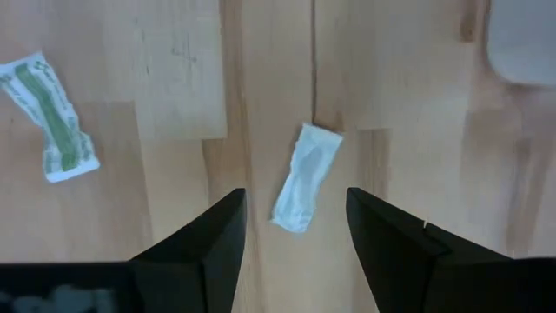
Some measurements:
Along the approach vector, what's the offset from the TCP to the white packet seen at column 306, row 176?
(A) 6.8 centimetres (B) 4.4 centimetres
B
